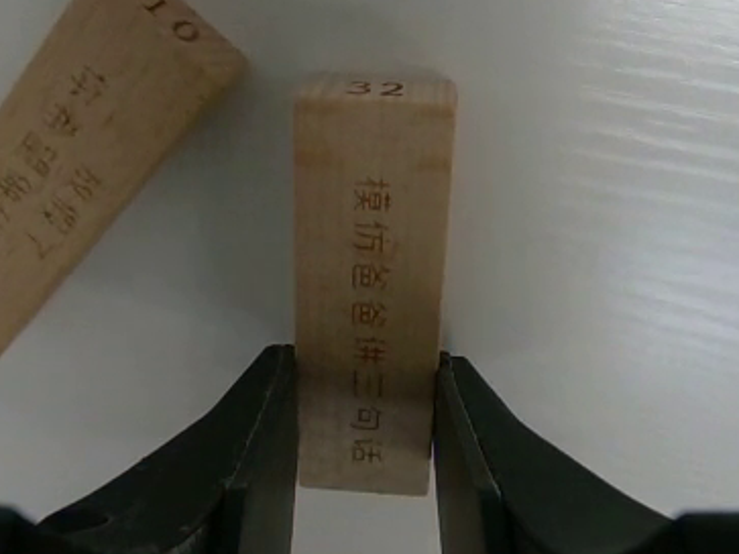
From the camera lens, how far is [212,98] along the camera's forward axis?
0.122 meters

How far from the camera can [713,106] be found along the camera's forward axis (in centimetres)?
12.2

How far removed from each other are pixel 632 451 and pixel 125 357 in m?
0.103

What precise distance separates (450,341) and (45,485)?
0.102m

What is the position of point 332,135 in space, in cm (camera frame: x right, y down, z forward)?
(-0.5, -2.0, 11.5)

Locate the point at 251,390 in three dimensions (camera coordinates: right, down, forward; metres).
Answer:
(-0.017, 0.016, 0.118)

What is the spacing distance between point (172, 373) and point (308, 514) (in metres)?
0.045

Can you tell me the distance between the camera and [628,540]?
6.7 centimetres

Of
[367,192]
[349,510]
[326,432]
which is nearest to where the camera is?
[367,192]

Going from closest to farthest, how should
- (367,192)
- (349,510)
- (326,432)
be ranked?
(367,192)
(326,432)
(349,510)

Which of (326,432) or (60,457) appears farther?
(60,457)

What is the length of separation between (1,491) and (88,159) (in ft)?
0.330

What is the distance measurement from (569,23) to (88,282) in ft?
0.325

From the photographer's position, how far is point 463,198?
135mm

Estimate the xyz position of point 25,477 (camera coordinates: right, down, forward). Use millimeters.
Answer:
(-79, 46, 184)

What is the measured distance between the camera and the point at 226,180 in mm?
139

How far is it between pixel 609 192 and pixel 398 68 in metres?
0.040

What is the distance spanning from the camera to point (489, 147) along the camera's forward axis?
130 mm

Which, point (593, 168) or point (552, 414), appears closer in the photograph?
point (593, 168)

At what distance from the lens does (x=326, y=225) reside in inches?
4.78

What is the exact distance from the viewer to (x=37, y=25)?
0.129 meters

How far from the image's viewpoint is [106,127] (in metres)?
0.123

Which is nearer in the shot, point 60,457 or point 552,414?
point 552,414
